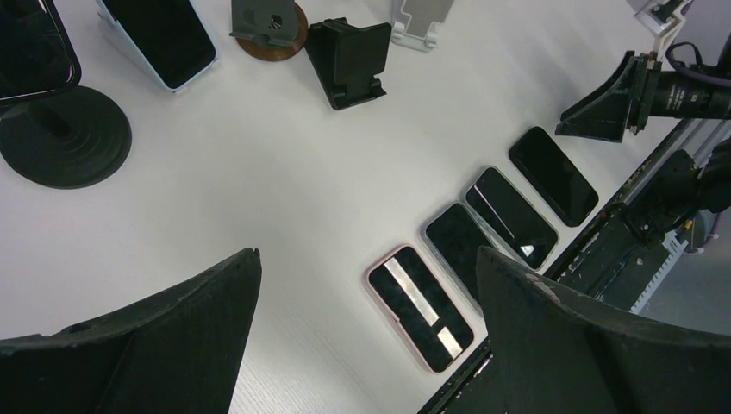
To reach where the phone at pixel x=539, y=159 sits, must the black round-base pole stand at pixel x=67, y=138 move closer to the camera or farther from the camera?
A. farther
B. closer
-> A. farther
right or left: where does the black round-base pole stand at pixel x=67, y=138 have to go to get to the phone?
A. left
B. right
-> B. right
